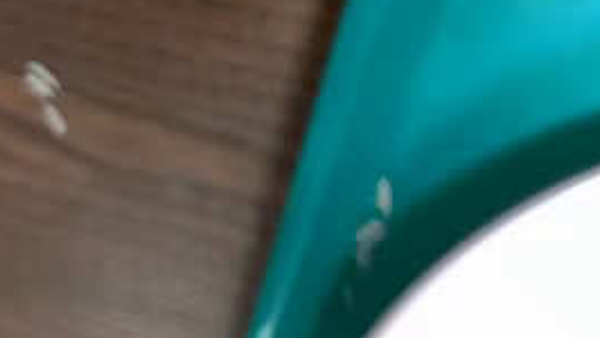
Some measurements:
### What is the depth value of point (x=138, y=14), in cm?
14

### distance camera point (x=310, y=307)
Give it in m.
0.16

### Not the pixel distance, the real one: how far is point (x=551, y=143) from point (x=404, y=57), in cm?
3

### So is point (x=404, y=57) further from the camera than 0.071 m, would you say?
Yes.

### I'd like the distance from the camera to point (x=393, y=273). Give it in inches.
6

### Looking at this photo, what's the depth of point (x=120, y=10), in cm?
14

